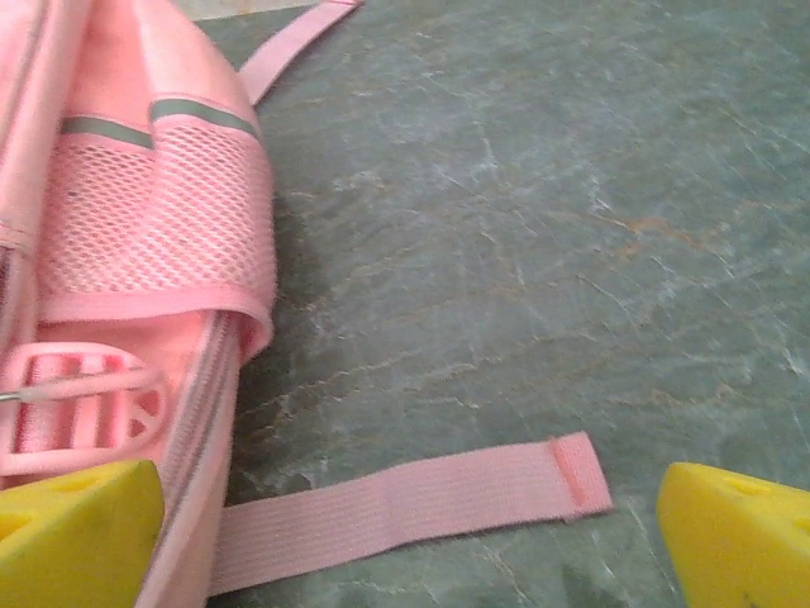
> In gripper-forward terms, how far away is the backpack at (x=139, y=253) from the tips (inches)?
3 inches
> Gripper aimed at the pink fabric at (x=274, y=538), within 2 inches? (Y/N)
N
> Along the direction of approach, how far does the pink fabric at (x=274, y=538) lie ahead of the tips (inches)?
2 inches
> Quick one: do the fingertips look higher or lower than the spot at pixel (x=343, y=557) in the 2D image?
higher
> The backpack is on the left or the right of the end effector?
left
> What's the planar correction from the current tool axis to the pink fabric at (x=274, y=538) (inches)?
left: 2 inches / down: 3 inches
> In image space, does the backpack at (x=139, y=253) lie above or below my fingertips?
above
